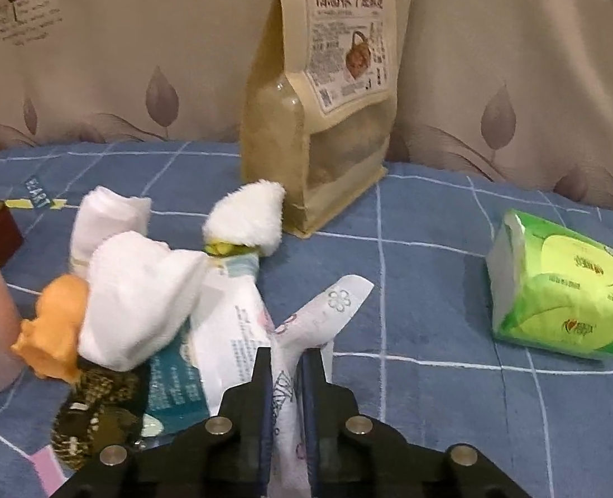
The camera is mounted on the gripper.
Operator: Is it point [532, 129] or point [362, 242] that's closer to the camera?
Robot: point [362, 242]
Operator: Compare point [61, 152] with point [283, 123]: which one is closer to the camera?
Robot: point [283, 123]
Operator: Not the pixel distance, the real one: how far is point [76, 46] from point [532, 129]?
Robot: 63.5 cm
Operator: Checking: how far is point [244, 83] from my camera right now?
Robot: 39.1 cm
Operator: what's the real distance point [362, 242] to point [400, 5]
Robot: 25.0 cm
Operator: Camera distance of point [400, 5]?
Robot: 27.9 cm
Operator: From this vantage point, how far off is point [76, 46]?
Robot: 34.7 cm
